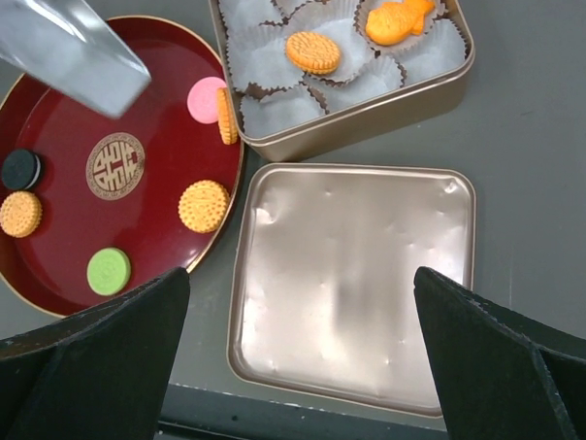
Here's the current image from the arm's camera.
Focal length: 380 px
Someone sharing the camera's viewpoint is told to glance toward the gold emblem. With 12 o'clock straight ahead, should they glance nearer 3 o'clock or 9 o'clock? 9 o'clock
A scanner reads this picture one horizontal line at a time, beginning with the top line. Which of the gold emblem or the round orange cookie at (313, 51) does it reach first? the round orange cookie
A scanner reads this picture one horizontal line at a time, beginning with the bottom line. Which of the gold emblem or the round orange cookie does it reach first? the gold emblem
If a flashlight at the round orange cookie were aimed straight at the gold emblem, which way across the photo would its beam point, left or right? left
